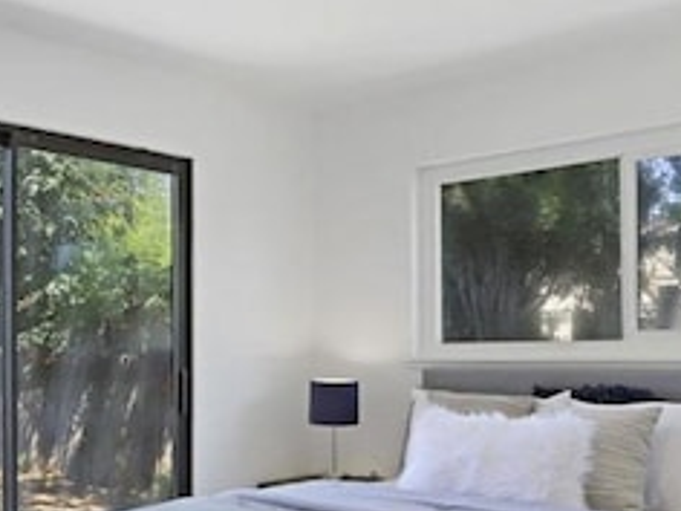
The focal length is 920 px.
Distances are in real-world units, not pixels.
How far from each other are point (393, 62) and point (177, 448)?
1.92m

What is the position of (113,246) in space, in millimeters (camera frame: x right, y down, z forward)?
(-985, -43, 3951)

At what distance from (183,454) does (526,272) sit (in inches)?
67.9

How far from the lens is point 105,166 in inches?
154

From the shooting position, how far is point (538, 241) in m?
4.41

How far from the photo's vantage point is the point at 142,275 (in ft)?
13.4

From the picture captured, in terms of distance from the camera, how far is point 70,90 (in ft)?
12.0

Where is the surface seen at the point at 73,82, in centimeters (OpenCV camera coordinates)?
(-107, -70, 368)

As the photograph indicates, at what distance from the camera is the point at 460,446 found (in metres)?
3.54

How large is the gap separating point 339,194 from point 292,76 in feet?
2.57

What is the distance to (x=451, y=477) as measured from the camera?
3.48 m

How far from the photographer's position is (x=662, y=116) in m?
4.06

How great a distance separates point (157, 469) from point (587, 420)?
1783 millimetres

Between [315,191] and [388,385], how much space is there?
1.09m

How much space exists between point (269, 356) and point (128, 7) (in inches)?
75.5

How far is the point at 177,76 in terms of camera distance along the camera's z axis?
418cm

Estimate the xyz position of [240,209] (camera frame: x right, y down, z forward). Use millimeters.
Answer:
(-493, -218, 4515)

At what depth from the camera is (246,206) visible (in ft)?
14.9
